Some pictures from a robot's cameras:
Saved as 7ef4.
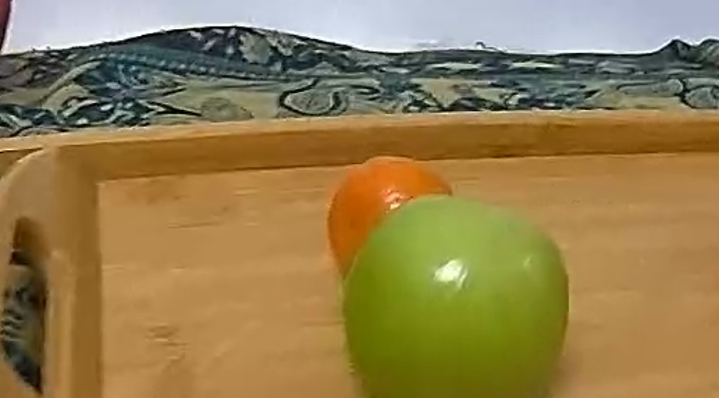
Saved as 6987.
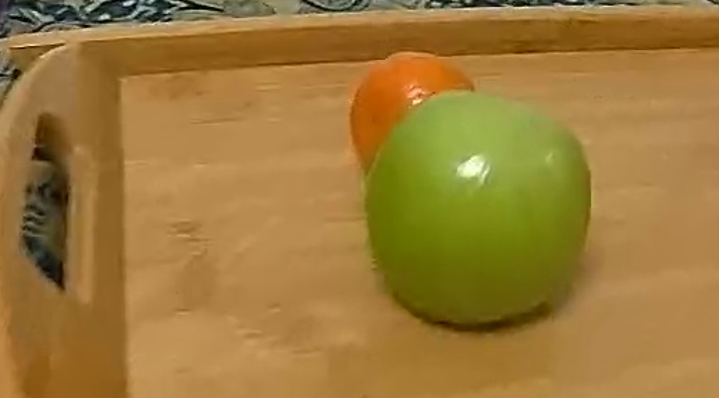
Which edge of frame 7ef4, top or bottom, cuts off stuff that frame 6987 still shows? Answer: bottom
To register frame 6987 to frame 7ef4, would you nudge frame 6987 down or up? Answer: down
